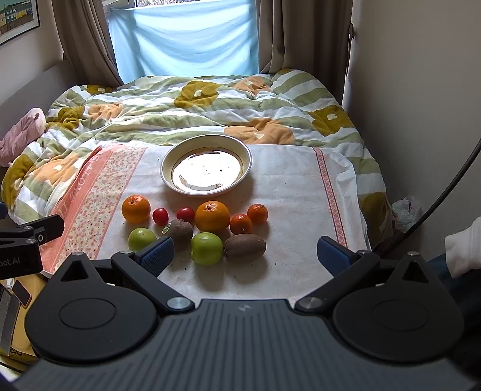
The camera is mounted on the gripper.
<question>What does the plain kiwi at <245, 247> measure across? A rough figure will do. Tell me briefly.</question>
<answer>About 2in across.</answer>
<question>From the camera's point of view, which is nearer: the green apple or the bed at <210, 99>? Tell me briefly.</question>
<answer>The green apple, by the look of it.</answer>
<question>Which one is more in the foreground, the empty cream plate or the plain kiwi at <245, 247>? Tell me briefly.</question>
<answer>The plain kiwi sits closer.</answer>
<question>Between the white cloth and the stickered kiwi at <180, 230>, which is at greater depth? Tell me briefly.</question>
<answer>The white cloth, I'd say.</answer>
